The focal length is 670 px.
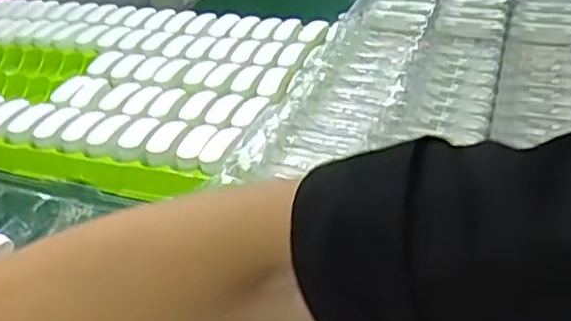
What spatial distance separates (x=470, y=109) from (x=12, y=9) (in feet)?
2.283

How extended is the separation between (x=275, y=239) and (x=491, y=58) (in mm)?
463

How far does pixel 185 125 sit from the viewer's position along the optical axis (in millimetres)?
657

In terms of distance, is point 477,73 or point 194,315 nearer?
point 194,315

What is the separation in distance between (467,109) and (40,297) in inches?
15.81

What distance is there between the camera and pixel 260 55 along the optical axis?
792mm

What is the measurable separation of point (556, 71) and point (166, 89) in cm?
39.2

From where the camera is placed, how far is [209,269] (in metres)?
0.257

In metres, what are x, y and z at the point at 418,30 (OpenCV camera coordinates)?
(0.130, -0.128, 0.674)

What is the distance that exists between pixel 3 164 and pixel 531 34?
1.789 ft

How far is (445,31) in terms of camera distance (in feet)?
2.311

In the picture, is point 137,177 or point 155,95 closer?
point 137,177

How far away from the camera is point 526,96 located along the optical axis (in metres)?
0.587

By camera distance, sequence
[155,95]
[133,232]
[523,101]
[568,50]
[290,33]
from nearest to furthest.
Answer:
[133,232] → [523,101] → [568,50] → [155,95] → [290,33]

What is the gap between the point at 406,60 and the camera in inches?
24.80

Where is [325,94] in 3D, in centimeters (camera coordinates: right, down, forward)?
(3.4, -5.7, 58.6)

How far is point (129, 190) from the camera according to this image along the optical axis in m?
0.614

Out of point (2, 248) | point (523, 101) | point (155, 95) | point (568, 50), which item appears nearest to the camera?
point (2, 248)

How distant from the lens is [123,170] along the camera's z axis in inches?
24.31

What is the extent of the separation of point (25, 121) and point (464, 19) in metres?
0.478

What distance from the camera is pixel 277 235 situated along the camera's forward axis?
251 millimetres

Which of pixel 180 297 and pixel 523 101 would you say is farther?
pixel 523 101

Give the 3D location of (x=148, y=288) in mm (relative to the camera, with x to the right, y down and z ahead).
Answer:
(-55, 51, 261)
